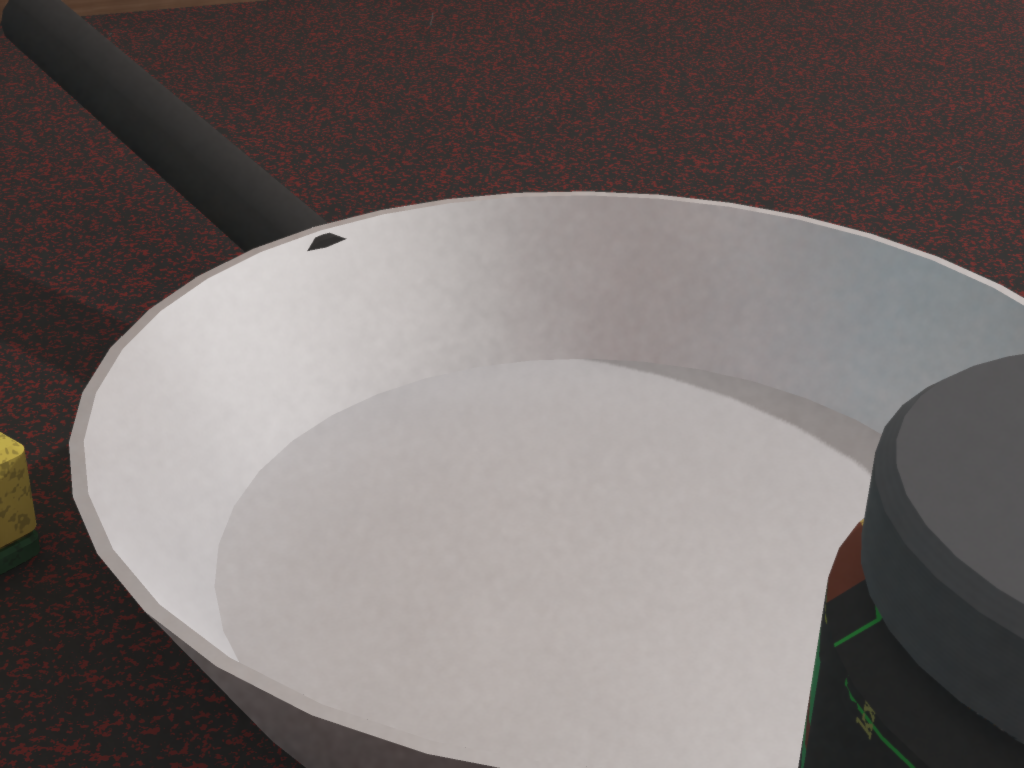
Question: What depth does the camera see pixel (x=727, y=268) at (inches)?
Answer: I'd say 17.1 in.

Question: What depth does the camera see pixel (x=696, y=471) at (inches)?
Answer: I'd say 15.3 in.

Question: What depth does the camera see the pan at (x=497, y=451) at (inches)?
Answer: I'd say 15.5 in.

